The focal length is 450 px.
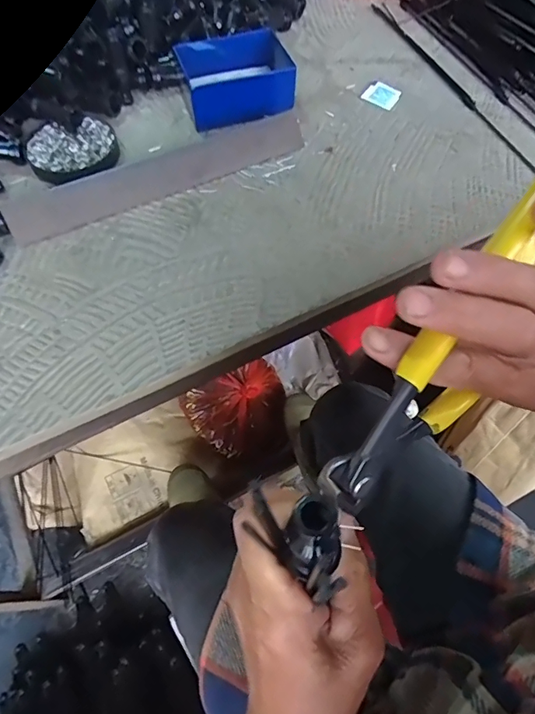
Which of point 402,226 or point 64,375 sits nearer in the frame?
point 64,375

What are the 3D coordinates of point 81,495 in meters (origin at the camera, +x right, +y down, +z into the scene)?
(-0.417, 0.311, 1.006)

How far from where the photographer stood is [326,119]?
481 millimetres

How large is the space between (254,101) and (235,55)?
72 mm

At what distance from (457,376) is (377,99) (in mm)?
427

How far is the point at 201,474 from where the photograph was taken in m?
0.893

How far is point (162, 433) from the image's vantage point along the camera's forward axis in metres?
1.009

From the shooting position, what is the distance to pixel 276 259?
15.15 inches

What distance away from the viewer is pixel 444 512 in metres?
0.473

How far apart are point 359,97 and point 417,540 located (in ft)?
1.612

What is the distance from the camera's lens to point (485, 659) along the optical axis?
0.335 metres

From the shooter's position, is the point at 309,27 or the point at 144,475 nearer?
the point at 309,27

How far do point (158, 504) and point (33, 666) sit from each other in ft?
1.177

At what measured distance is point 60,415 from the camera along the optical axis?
0.317 meters

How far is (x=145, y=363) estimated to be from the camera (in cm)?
33.6

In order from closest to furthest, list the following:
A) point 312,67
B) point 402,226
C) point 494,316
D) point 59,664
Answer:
point 494,316 < point 402,226 < point 312,67 < point 59,664

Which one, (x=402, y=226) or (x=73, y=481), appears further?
(x=73, y=481)

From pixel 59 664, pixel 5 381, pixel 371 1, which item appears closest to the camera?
pixel 5 381

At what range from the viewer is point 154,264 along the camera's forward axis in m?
0.381

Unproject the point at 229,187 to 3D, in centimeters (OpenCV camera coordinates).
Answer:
(-3.7, -16.1, 42.8)

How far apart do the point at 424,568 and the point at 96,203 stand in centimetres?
48.7

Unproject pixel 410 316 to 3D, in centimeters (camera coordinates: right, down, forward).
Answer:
(5.4, -1.6, 17.1)

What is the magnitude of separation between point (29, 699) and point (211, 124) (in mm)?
1010
